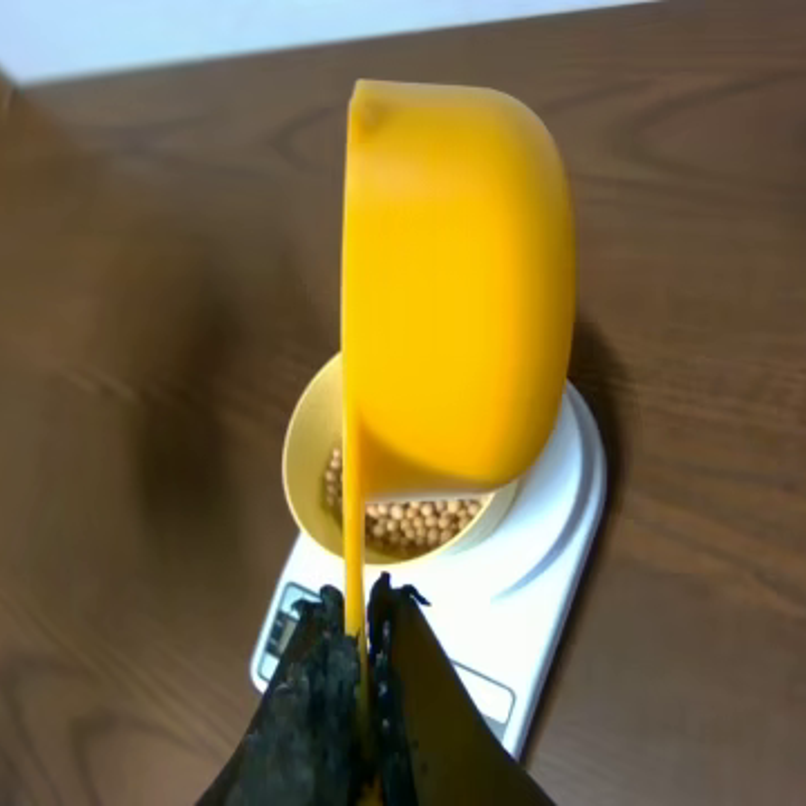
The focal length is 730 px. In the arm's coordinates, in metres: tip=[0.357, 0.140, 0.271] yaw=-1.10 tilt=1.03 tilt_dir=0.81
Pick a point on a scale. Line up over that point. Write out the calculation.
Scale: at (498, 589)
Going straight down, the gripper lands at: (663, 767)
Offset right in the image ≈ -0.053 m
Offset up in the image ≈ 0.073 m
Image right, in the arm's axes = (cos(yaw), sin(yaw)) = (cos(-1.10), sin(-1.10)) = (0.454, -0.891)
Image up, in the arm's axes = (-sin(yaw), cos(yaw)) = (0.891, 0.454)
Move = offset right × image right + offset up × image up = -0.053 × (0.454, -0.891) + 0.073 × (0.891, 0.454) = (0.041, 0.080) m
Target = tip + move = (0.357, 0.140) + (0.041, 0.080) = (0.398, 0.220) m
Distance to move = √(0.041² + 0.080²) = 0.090 m
Already lined up (within 0.02 m)? 0.090 ≥ 0.02, so no
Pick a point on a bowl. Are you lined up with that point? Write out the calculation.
Bowl: at (314, 428)
Going straight down, the gripper lands at: (663, 767)
Offset right in the image ≈ -0.126 m
Offset up in the image ≈ 0.155 m
Image right, in the arm's axes = (cos(yaw), sin(yaw)) = (cos(-1.10), sin(-1.10)) = (0.454, -0.891)
Image up, in the arm's axes = (-sin(yaw), cos(yaw)) = (0.891, 0.454)
Move = offset right × image right + offset up × image up = -0.126 × (0.454, -0.891) + 0.155 × (0.891, 0.454) = (0.081, 0.183) m
Target = tip + move = (0.357, 0.140) + (0.081, 0.183) = (0.438, 0.323) m
Distance to move = √(0.081² + 0.183²) = 0.200 m
Lined up (within 0.02 m)? 0.200 ≥ 0.02, so no
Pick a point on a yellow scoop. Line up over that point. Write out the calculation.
Yellow scoop: at (460, 238)
Going straight down, the gripper lands at: (663, 767)
Offset right in the image ≈ 0.027 m (measured parallel to the ground, though from here the point appears left of the landing spot)
Offset up in the image ≈ 0.047 m
Image right, in the arm's axes = (cos(yaw), sin(yaw)) = (cos(-1.10), sin(-1.10)) = (0.454, -0.891)
Image up, in the arm's axes = (-sin(yaw), cos(yaw)) = (0.891, 0.454)
Move = offset right × image right + offset up × image up = 0.027 × (0.454, -0.891) + 0.047 × (0.891, 0.454) = (0.054, -0.003) m
Target = tip + move = (0.357, 0.140) + (0.054, -0.003) = (0.411, 0.137) m
Distance to move = √(0.054² + (-0.003)²) = 0.054 m
Already lined up (within 0.02 m)? 0.054 ≥ 0.02, so no
